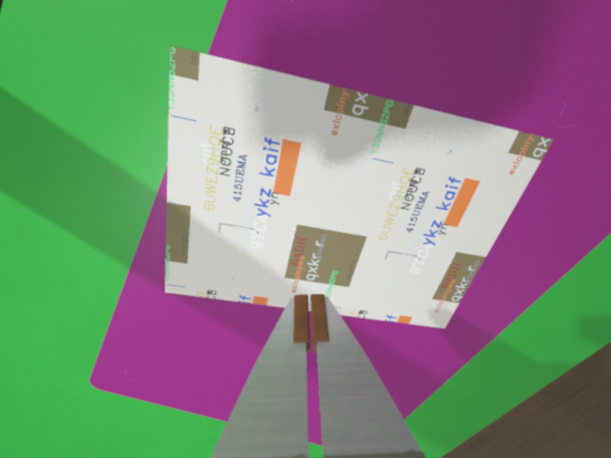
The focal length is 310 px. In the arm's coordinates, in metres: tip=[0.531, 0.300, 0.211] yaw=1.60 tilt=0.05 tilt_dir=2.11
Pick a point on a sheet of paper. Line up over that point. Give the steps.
Sheet of paper: at (330, 193)
Going straight down, the gripper lands at: (300, 208)
Gap right in the picture ≈ 0.026 m
Gap up in the picture ≈ 0.012 m
Picture right, in the arm's axes = (cos(yaw), sin(yaw)) = (cos(1.60), sin(1.60)) = (-0.029, 1.000)
Picture up, in the arm's axes = (-sin(yaw), cos(yaw)) = (-1.000, -0.029)
Move = gap right × picture right + gap up × picture up = 0.026 × (-0.029, 1.000) + 0.012 × (-1.000, -0.029) = (-0.013, 0.026) m
Target = tip + move = (0.531, 0.300) + (-0.013, 0.026) = (0.518, 0.326) m
Length of the move = √((-0.013)² + 0.026²) = 0.029 m
Lined up to begin with (within 0.02 m)? 0.029 ≥ 0.02, so no
